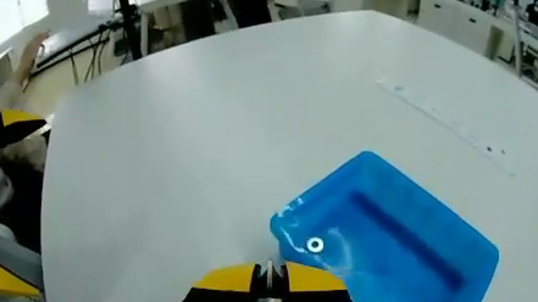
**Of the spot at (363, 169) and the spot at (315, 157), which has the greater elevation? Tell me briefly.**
The spot at (363, 169) is higher.

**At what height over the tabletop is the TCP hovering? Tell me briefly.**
The tips are 0.088m up.

